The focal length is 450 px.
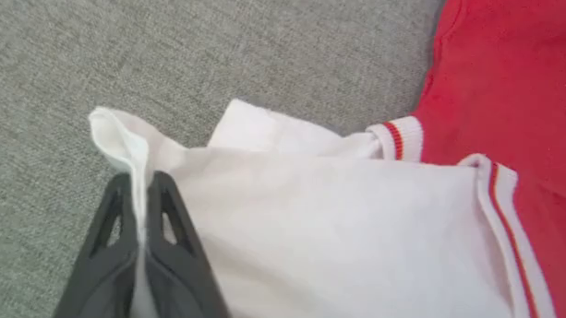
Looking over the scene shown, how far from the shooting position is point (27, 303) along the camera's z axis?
109 mm

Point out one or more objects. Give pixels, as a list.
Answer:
- white sleeve (326, 232)

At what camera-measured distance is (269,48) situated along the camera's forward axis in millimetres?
161

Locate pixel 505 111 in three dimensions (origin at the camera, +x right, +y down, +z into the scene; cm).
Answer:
(8.3, -1.9, 20.0)

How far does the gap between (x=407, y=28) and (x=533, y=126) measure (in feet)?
0.20

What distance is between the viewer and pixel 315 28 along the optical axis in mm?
174

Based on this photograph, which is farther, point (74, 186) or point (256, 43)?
point (256, 43)

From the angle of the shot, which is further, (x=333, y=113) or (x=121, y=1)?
(x=333, y=113)

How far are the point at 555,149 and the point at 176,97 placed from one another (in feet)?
0.50

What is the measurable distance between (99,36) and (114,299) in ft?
0.31

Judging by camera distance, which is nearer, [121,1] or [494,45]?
[121,1]

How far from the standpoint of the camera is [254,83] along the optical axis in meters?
0.15

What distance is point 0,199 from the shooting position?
0.358ft

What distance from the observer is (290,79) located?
16.2cm

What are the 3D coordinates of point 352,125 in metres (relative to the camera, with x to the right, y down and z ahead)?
(0.023, -0.012, 0.169)

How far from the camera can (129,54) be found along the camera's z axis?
13.5 centimetres

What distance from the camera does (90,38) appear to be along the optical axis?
0.13 metres
